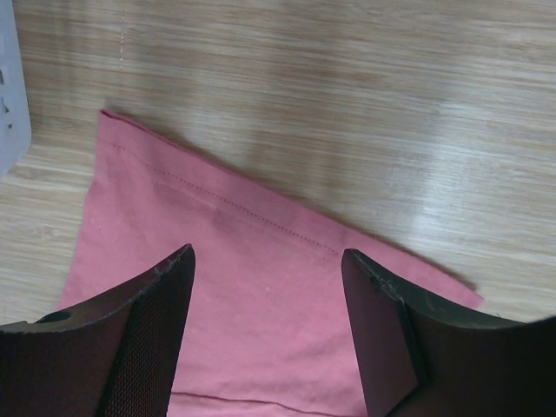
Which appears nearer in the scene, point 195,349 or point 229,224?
point 229,224

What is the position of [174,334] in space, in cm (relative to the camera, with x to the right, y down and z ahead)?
(-3.5, 4.2, 11.5)

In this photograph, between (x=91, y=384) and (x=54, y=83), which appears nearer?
(x=91, y=384)

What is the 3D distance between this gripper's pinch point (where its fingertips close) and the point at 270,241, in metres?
0.020

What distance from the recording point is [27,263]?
0.195m

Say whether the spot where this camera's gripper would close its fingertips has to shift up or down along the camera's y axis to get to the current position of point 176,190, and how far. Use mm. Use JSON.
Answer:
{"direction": "up", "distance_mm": 28}

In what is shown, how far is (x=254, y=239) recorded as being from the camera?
0.169 m

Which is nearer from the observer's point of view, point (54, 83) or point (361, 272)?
point (361, 272)

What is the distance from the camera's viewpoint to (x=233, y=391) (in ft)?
0.733

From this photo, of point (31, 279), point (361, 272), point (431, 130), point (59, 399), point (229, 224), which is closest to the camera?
point (59, 399)

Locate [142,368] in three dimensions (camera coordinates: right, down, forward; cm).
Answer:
(-3.5, 4.0, 8.6)

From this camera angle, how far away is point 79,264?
0.624 ft

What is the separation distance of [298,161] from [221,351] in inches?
5.09

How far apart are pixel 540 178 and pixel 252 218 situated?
0.125 m

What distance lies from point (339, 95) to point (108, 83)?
0.319 ft

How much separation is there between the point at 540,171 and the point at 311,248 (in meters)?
0.102

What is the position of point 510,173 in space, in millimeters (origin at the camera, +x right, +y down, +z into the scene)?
(97, -15, 141)

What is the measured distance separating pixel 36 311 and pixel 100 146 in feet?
0.423

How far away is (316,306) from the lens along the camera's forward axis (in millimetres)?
183

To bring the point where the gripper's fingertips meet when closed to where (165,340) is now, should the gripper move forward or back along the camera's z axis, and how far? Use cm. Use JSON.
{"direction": "back", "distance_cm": 4.4}

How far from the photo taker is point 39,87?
14.8 cm

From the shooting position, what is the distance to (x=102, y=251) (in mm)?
184

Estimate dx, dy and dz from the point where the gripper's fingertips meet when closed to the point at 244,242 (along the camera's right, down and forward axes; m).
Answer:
(-0.014, -0.002, 0.022)

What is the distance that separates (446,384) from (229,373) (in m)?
0.179

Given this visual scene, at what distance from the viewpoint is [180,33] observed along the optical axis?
132mm

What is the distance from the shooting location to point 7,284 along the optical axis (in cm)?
20.4

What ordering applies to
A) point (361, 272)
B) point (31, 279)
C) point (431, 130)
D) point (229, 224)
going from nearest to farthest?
point (361, 272), point (431, 130), point (229, 224), point (31, 279)
